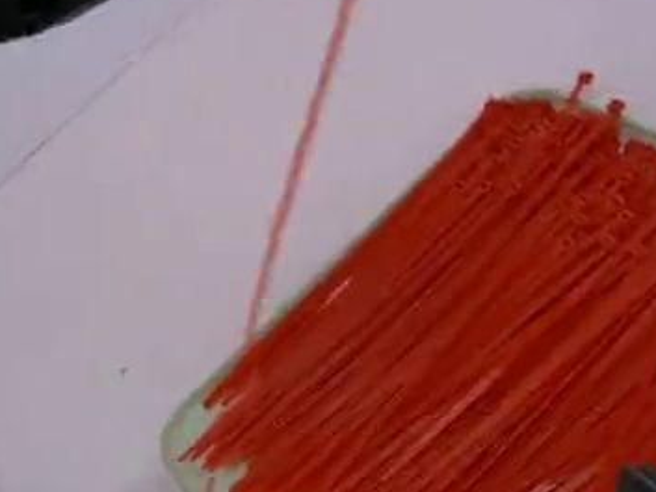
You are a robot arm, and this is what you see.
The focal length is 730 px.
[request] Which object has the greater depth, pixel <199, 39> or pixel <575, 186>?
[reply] pixel <199, 39>
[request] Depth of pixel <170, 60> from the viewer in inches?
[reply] 30.8
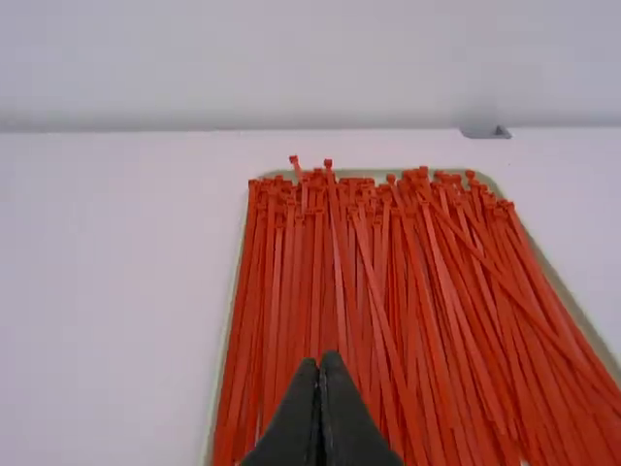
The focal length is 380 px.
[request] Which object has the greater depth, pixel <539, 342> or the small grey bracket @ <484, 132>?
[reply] small grey bracket @ <484, 132>
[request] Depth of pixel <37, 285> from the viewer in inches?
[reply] 12.0
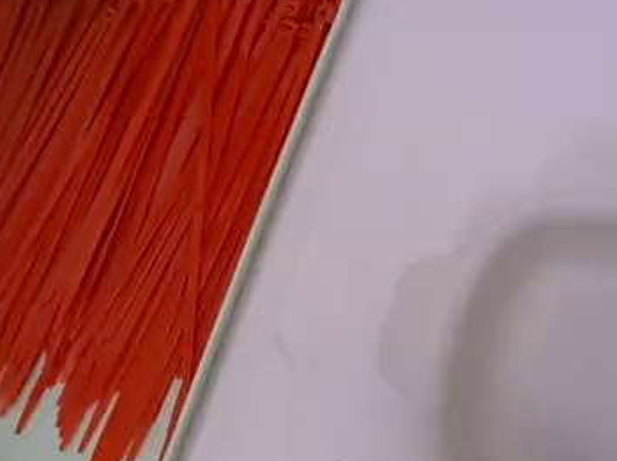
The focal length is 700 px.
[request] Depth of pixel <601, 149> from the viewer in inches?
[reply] 12.7
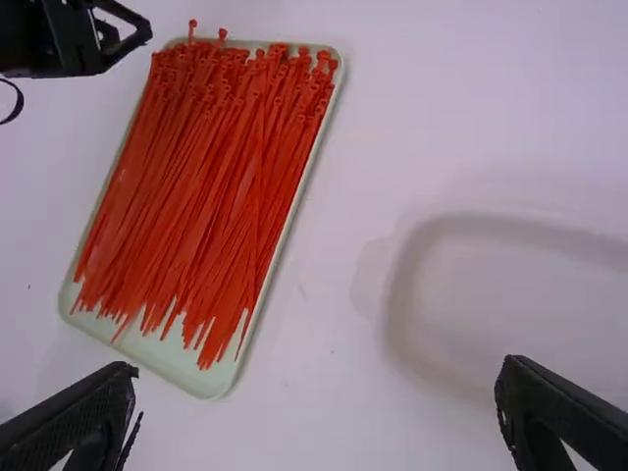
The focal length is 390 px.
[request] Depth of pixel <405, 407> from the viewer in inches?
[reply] 12.0
